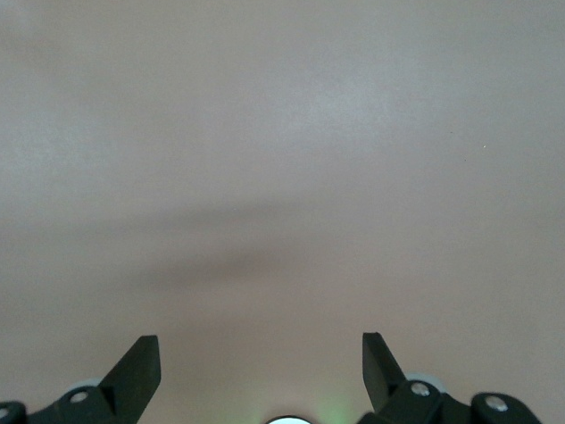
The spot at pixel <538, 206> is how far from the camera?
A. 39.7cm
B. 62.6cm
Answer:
B
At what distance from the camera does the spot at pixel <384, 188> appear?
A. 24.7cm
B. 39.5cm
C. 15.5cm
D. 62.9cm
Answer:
D
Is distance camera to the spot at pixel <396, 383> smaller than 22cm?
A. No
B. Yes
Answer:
B
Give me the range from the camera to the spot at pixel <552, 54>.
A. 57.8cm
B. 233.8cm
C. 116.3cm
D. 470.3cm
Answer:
A
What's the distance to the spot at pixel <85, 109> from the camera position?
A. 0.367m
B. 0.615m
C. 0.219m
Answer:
B
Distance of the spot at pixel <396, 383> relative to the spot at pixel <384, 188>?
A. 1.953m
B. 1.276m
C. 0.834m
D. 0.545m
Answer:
D
